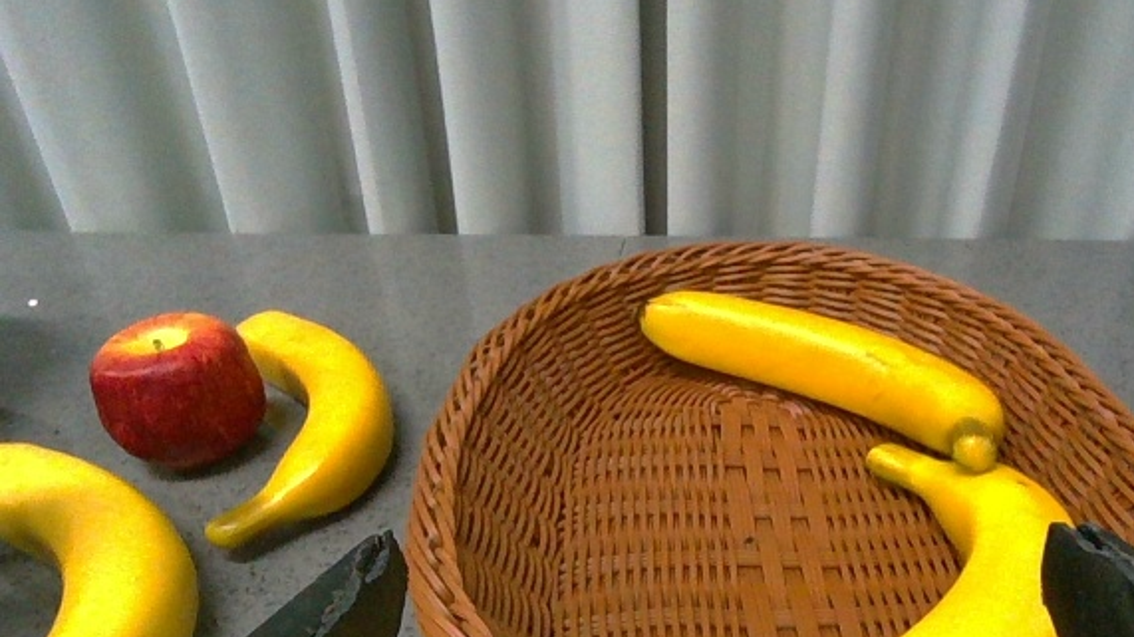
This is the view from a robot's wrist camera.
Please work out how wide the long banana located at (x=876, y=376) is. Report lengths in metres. About 0.038 m across.
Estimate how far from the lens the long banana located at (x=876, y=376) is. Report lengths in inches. Close to 14.0 in.
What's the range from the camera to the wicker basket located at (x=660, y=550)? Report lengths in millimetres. I'd estimate 313 mm.
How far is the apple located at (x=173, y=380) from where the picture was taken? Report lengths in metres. Roughly 0.345 m.
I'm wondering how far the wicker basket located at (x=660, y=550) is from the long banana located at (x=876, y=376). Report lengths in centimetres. ~12.8 cm
